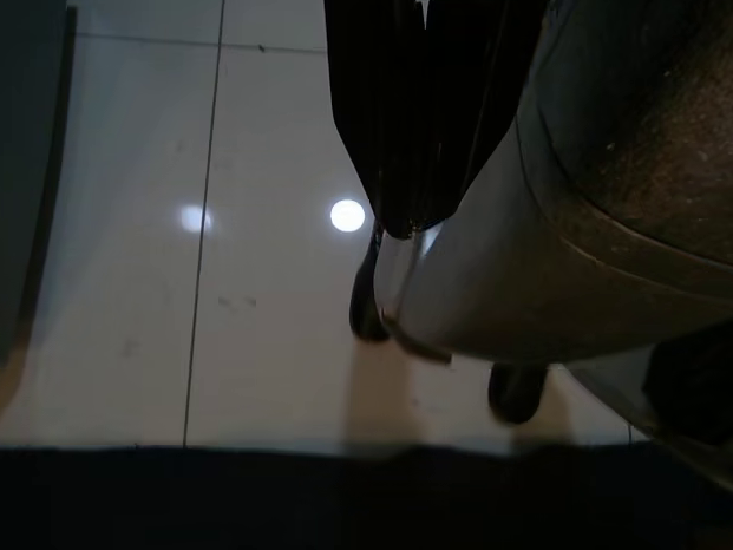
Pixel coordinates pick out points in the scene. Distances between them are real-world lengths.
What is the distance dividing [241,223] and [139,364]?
8.15 inches

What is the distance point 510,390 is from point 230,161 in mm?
450

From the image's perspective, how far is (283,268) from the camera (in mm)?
596

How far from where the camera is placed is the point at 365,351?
1.923 ft

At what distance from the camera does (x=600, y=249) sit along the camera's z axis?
8.6 centimetres

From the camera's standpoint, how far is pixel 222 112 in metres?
0.616

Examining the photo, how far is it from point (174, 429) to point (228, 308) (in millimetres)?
152

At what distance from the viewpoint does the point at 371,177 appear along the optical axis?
3.21 inches

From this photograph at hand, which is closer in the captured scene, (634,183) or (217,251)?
(634,183)

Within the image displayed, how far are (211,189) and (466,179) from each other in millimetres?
575

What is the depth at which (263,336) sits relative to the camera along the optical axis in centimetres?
58.4

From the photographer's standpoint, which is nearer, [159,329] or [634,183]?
[634,183]

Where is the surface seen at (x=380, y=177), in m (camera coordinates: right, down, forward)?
(0.002, -0.016, 0.079)

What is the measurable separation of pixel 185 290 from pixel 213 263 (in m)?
0.046

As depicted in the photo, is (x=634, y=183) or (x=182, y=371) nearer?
(x=634, y=183)

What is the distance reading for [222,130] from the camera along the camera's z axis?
61.4 centimetres

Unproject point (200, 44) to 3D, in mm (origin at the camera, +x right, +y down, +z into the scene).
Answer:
(-218, -303, 624)

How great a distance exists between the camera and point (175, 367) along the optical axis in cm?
57.4

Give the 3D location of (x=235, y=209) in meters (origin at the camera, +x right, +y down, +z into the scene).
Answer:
(-0.165, -0.083, 0.603)

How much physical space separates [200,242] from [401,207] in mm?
555

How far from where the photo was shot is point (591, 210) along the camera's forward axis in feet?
0.260
